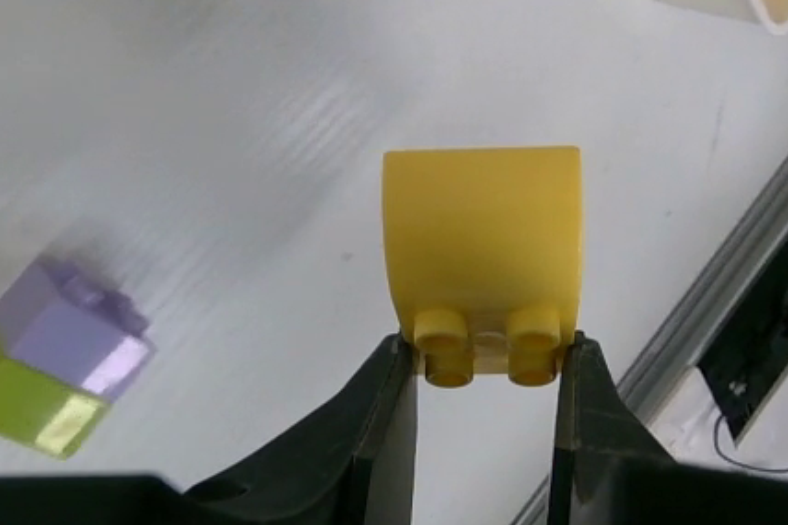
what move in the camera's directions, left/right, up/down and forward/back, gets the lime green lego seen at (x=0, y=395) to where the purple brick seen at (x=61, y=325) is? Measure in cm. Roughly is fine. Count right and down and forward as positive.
+1, -2, +0

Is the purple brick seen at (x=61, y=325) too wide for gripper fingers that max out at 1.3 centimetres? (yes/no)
Yes

